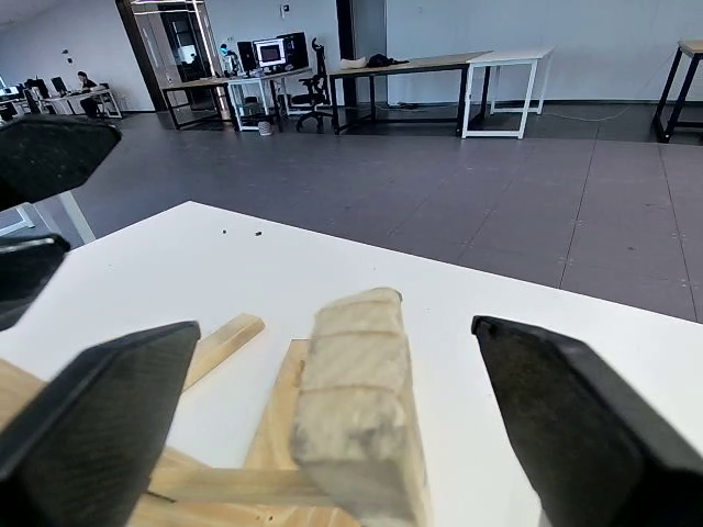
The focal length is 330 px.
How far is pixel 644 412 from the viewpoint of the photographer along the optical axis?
52 millimetres

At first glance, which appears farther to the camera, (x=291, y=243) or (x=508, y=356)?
(x=291, y=243)

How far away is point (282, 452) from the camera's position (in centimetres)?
25.3

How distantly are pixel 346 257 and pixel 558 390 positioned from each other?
424 millimetres

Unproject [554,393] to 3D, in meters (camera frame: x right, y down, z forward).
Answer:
(0.040, 0.021, 0.065)

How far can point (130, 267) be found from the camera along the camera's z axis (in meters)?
0.553

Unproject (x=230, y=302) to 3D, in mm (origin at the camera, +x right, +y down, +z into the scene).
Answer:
(-156, 19, 439)

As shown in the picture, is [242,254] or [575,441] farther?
[242,254]

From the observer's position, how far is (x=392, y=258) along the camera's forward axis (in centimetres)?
45.4

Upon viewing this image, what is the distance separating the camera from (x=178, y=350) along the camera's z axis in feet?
0.285

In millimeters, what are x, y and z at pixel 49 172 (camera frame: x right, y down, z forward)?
(-122, -47, 135)

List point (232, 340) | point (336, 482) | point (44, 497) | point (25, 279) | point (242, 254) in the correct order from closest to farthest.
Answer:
point (44, 497)
point (336, 482)
point (25, 279)
point (232, 340)
point (242, 254)

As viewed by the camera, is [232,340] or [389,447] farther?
[232,340]

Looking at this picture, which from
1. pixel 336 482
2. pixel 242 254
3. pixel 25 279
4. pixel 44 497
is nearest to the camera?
pixel 44 497

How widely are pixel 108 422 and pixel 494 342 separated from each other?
8.8 centimetres

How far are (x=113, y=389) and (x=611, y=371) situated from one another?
0.305 feet

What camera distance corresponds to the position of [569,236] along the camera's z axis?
147.7 centimetres

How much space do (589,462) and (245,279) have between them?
1.523 ft

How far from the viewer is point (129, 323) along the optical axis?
0.434 metres

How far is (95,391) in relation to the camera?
59 mm

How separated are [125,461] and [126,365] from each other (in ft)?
0.060

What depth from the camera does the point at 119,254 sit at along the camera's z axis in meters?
0.597

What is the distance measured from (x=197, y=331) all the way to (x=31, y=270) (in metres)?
0.064
